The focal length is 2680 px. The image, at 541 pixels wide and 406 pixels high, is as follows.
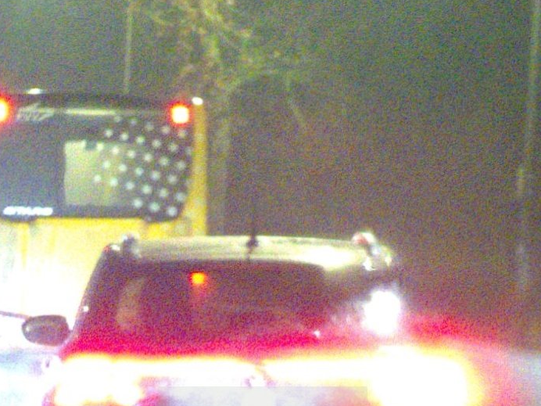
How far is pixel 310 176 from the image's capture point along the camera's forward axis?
9.64m

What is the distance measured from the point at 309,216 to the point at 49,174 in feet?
57.6

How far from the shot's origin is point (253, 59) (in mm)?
39856

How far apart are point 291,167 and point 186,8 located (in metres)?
31.0

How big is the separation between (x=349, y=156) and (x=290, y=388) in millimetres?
858

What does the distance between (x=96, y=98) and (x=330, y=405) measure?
17.9 meters

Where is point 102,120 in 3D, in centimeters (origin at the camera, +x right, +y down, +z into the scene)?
(-170, -82, 2719)

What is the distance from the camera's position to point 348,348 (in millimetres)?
9627

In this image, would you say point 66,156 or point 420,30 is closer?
point 66,156

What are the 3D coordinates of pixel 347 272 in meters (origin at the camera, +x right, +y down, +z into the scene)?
(0.28, 0.25, 9.74)

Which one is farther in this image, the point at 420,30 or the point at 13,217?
the point at 420,30

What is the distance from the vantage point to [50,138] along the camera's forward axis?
2711 centimetres

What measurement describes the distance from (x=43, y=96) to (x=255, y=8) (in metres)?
12.4

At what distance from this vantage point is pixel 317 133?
952 centimetres

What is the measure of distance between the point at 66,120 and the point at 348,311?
58.0 ft

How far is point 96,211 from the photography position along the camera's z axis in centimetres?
2717

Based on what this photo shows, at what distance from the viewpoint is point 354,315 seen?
966 cm

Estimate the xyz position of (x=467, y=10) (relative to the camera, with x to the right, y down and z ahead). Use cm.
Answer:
(384, -373, 5236)

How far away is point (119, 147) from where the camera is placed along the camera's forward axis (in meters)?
27.2

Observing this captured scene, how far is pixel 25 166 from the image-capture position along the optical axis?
27111mm
